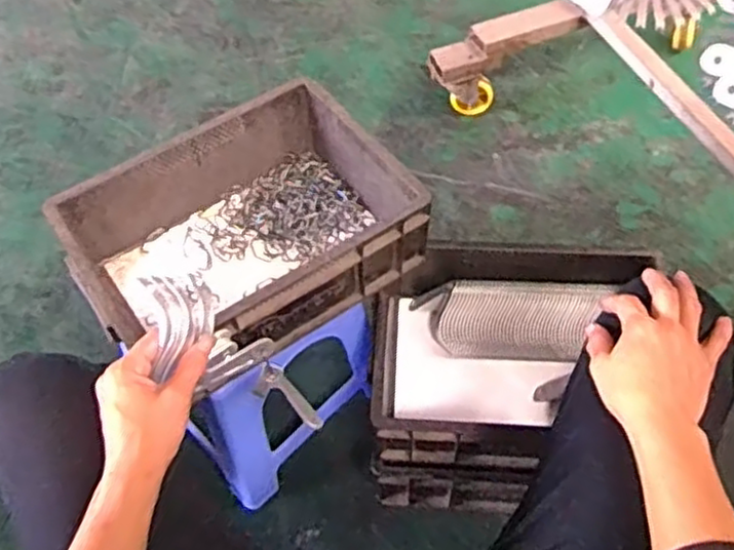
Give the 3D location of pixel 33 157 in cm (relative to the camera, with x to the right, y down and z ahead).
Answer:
(-62.2, -21.9, 138.9)

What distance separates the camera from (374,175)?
33.13 inches

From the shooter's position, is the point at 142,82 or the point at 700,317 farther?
the point at 142,82

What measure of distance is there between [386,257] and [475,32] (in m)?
0.61

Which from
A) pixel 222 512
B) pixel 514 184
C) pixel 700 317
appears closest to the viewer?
pixel 700 317

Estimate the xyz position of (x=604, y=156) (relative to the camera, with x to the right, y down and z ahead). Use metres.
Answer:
(0.424, -0.212, 1.333)

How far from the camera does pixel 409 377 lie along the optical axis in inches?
36.97

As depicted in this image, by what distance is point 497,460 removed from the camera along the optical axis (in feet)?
2.93

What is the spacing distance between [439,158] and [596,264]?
460 millimetres

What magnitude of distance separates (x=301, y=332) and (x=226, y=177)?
230 millimetres

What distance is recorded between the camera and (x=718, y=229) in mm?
1235

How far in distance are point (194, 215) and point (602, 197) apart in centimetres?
72.2

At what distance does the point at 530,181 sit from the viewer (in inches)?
51.10

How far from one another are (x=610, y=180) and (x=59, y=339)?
95.1 centimetres

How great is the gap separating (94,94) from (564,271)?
1014 mm

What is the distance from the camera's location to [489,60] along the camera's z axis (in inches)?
52.12

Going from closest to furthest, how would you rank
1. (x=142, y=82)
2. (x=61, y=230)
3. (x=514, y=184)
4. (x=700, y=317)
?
(x=700, y=317)
(x=61, y=230)
(x=514, y=184)
(x=142, y=82)

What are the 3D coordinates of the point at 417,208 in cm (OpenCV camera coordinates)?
(5.3, -6.9, 78.0)

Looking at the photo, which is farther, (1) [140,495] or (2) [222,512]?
(2) [222,512]

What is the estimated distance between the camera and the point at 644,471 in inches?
19.43

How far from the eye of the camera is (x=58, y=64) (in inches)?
60.32

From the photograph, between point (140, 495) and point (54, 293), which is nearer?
point (140, 495)

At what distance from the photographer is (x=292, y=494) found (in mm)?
991
